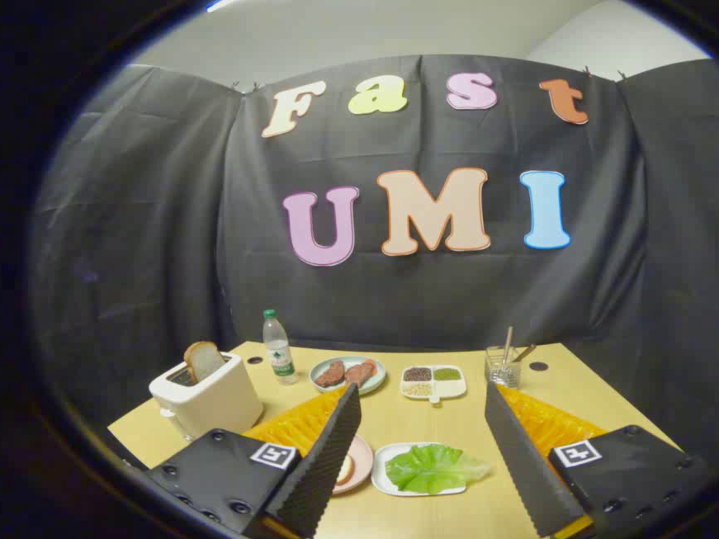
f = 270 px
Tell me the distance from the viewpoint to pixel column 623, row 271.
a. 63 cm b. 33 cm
a
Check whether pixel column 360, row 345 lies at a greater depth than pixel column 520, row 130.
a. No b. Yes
b
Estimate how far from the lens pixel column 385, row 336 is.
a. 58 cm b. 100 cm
b
